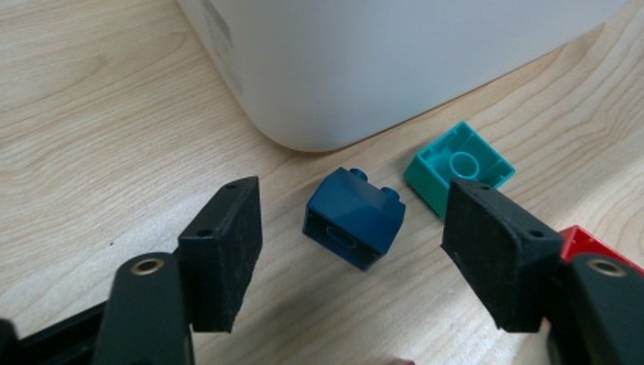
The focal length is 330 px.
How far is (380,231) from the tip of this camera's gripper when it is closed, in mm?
15

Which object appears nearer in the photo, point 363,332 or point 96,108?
point 363,332

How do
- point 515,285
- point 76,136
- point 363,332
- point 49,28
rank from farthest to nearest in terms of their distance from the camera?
point 49,28 → point 76,136 → point 363,332 → point 515,285

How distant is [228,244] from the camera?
7.3cm

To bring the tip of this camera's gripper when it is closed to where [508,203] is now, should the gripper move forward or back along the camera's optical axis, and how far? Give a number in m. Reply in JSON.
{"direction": "back", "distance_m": 0.030}

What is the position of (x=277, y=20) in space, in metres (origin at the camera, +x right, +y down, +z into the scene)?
(-0.011, -0.041, 0.084)

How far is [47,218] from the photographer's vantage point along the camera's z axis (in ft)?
0.43

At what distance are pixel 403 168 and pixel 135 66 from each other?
0.14m

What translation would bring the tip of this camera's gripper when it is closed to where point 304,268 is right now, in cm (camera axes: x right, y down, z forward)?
(-1.7, 2.8, 2.2)

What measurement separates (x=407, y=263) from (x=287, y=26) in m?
0.10

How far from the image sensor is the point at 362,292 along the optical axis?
0.436ft

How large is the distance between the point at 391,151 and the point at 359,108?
0.05 m

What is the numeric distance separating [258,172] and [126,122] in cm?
6.7

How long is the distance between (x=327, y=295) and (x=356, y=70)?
3.36 inches

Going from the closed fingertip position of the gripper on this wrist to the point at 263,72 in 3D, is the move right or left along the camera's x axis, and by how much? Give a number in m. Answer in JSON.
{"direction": "left", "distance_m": 0.029}

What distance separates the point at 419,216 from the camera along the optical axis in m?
0.15

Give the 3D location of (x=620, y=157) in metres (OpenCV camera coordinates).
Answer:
(0.165, -0.014, 0.179)

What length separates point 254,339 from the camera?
121mm

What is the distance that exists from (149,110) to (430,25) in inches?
5.14

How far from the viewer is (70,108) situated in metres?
0.15

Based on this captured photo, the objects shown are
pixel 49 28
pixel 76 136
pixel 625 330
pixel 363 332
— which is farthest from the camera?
pixel 49 28

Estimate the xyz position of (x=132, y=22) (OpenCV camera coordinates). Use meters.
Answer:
(-0.104, -0.089, 0.180)

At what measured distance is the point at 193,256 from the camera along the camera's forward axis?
0.225 feet

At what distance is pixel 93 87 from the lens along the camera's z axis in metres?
0.16

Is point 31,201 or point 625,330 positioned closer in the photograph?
point 625,330

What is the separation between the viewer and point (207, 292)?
0.07 metres

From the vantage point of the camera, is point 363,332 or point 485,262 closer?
point 485,262
